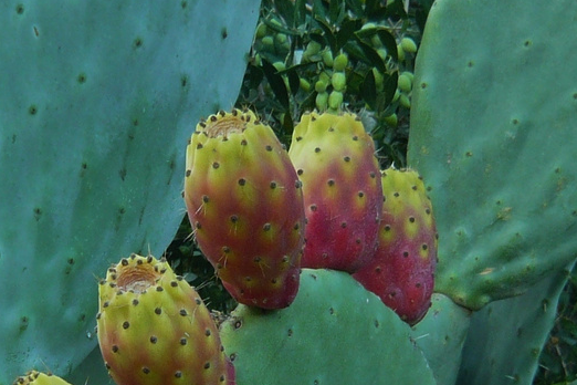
Input: The spot at pixel (329, 333) is how far from the red and yellow prickly pear fruit at (247, 207)? [centimetres] Round it. Number only.
Output: 9
Input: Say which is more distant from the camera: the red and yellow prickly pear fruit at (247, 207) or the spot at pixel (66, 238).
Output: spot at pixel (66, 238)
Input: how about the spot at pixel (329, 333), is it farther than 40 centimetres from the camera
(yes/no)
Output: yes
Input: What is the distance between the camera and the spot at pixel (339, 274)? [centimetres] Round it. Number only.
Output: 82
